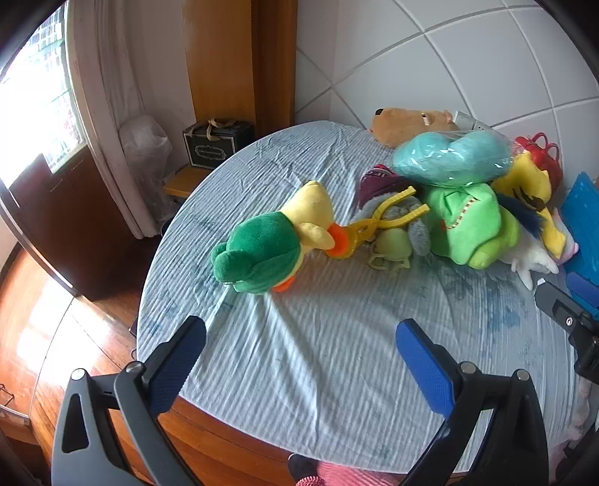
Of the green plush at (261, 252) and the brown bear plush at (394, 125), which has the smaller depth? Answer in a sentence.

Comparing the green plush at (261, 252) and the brown bear plush at (394, 125), the smaller distance from the camera belongs to the green plush.

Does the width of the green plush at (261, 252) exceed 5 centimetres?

yes

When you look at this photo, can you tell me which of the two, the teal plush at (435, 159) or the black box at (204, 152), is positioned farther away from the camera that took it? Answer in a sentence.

Given the teal plush at (435, 159) and the black box at (204, 152), the farther one from the lens is the black box.

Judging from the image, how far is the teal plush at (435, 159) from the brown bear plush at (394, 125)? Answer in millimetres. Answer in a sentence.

The Euclidean distance from the teal plush at (435, 159) to the brown bear plush at (394, 125) measures 332 millimetres.

